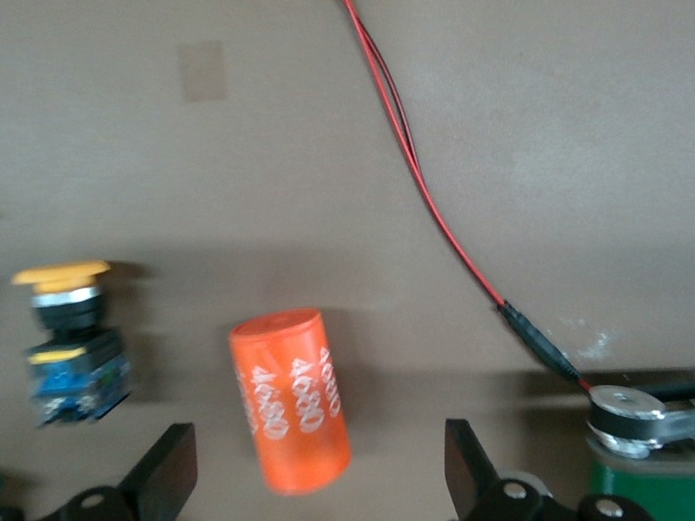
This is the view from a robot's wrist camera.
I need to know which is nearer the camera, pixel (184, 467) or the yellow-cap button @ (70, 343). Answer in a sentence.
Weighing pixel (184, 467) against the yellow-cap button @ (70, 343) for camera distance, the nearer is pixel (184, 467).
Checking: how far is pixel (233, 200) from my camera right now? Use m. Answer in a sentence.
The z-distance from the camera to pixel (233, 200) is 0.236 metres.
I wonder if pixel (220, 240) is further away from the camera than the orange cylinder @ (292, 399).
Yes
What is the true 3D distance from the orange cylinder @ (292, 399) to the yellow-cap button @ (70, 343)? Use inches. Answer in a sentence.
A string stretched from the orange cylinder @ (292, 399) to the yellow-cap button @ (70, 343) would measure 4.4 inches.
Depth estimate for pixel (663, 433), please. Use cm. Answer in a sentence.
The camera sees pixel (663, 433) at a depth of 18.2 centimetres.
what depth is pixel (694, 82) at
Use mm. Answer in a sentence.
From the lens, pixel (694, 82) is about 228 millimetres away.
